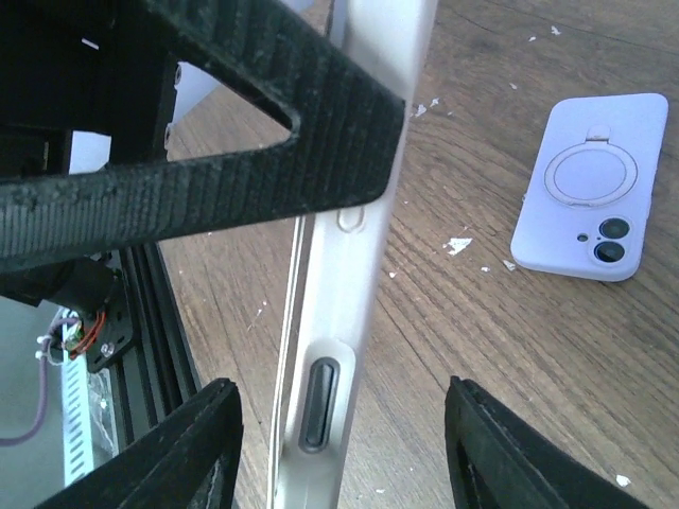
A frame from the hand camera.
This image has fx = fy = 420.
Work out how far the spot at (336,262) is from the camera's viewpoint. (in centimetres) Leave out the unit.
6.6
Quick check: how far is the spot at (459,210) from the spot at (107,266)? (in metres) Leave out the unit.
0.417
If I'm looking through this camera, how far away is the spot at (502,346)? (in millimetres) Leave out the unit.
276
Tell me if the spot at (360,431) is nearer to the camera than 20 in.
Yes.
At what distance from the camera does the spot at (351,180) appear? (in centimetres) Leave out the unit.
6.0
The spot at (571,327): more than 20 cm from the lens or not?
Yes.
